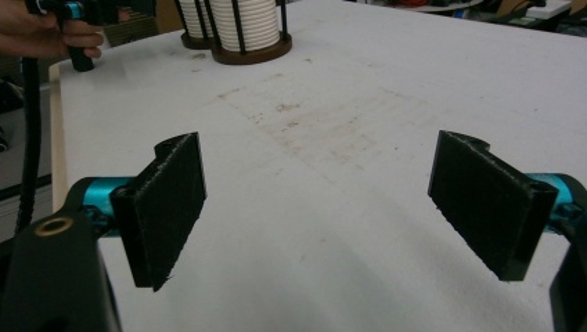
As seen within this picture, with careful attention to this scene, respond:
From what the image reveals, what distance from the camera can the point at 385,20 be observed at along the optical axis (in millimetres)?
457

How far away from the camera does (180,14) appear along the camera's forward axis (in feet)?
1.428

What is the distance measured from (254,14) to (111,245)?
0.934 feet

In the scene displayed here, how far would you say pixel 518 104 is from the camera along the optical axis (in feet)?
0.751

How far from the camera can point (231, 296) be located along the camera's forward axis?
132mm

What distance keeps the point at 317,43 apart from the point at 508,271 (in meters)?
0.379

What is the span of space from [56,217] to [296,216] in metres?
0.113

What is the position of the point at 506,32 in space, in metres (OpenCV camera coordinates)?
(0.255, -0.160, 0.357)

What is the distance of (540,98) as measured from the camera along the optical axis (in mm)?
231

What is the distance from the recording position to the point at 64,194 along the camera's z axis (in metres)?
0.202

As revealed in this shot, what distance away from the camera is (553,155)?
180mm

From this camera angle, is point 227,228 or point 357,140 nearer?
point 227,228

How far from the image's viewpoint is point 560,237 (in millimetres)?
130

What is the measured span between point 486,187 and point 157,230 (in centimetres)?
8.5

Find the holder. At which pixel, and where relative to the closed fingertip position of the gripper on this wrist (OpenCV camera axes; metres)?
[251, 49], offset (-0.059, -0.147, 0.250)

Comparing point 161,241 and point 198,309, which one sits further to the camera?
point 198,309

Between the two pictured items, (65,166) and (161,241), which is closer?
(161,241)

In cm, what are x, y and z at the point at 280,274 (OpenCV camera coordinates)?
(-0.6, 5.0, 13.8)
